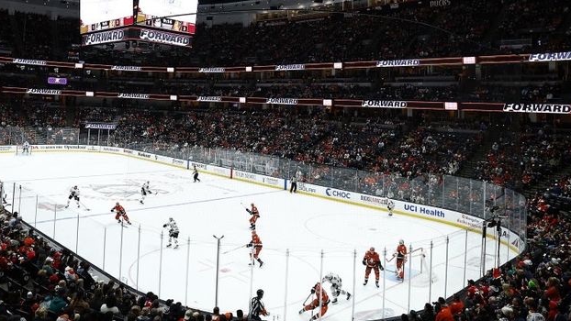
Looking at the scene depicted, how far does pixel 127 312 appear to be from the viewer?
30.2ft

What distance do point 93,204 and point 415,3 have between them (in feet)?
104

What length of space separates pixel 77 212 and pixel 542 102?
25.7m

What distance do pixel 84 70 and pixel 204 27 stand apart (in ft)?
51.6

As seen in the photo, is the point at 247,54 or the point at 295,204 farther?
the point at 247,54

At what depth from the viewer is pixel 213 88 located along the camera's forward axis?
53107 mm

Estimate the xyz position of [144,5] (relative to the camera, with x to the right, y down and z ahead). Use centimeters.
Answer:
(-774, -846, 2546)

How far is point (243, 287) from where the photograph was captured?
14.4 metres

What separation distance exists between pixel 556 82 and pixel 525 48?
2801 millimetres

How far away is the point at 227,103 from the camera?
5288 cm

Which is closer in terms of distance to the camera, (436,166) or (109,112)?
(436,166)

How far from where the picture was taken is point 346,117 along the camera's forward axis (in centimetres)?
4188

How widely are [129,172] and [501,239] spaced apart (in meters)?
24.3

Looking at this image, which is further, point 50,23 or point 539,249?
point 50,23

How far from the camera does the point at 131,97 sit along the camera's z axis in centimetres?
5744

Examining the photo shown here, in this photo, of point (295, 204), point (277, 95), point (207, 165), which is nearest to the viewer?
point (295, 204)

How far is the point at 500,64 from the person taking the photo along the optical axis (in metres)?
33.4

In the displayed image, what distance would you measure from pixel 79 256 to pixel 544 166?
73.6 feet

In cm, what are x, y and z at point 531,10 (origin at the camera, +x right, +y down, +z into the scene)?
(1646, -1023, 3436)

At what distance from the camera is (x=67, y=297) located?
30.0ft

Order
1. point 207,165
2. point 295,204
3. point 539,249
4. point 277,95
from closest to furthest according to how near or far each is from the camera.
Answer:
point 539,249 → point 295,204 → point 207,165 → point 277,95

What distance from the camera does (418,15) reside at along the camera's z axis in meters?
40.4

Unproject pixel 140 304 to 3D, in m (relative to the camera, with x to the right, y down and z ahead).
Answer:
(-3.27, 3.23, 10.82)
